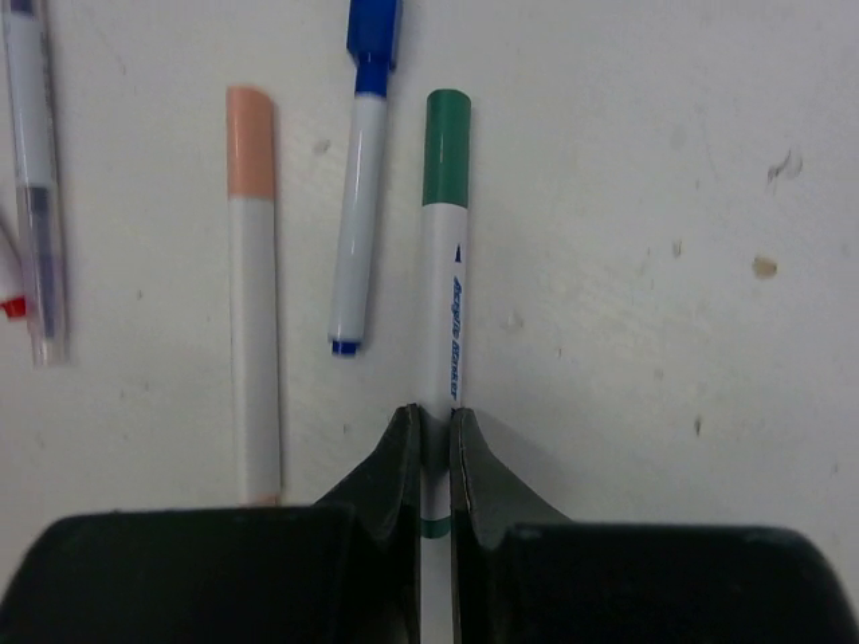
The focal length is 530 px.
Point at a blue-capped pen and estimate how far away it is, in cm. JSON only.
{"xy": [373, 34], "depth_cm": 13.6}
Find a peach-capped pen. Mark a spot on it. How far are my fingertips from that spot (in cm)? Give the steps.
Where the fingertips would meet: pixel (435, 393), depth: about 14.9 cm
Peach-capped pen: pixel (251, 141), depth: about 14.5 cm
Ahead = object depth - fingertip depth = 14.5 - 14.9 = -0.4 cm
Right of the fingertips: about -5.1 cm
Down from the fingertips: about -7.0 cm
Straight-line distance = sqrt(ahead^2 + right^2 + down^2) = sqrt((-0.4)^2 + (-5.1)^2 + (-7.0)^2) = 8.7 cm
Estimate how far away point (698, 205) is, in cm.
14.5
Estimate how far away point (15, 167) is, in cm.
15.4
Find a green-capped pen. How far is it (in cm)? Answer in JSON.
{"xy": [444, 309], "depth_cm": 14.5}
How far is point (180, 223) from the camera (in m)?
0.157
